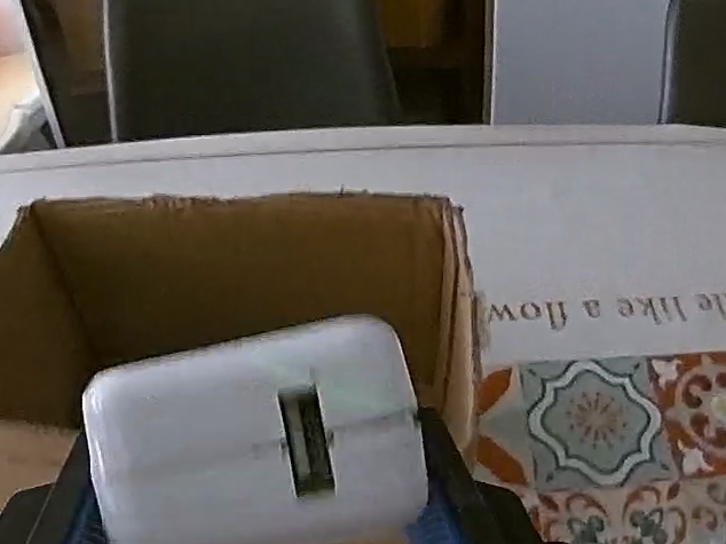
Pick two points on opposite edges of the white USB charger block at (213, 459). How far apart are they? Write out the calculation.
Physical span ≈ 4.3 cm
Endpoints: (94, 486), (415, 414)
Span in the image = sqrt((415 - 94)^2 + (486 - 414)^2) = 329 px
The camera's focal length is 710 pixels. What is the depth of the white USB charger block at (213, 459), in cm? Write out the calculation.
Distance from the camera = focal length * physical span / span in the image = 710 * 4.3 / 329 = 9.3 cm
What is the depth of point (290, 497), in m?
0.085
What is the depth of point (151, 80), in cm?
97.4
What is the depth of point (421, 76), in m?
1.297
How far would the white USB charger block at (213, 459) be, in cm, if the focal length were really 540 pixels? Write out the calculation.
Distance from the camera = focal length * physical span / span in the image = 540 * 4.3 / 329 = 7.1 cm
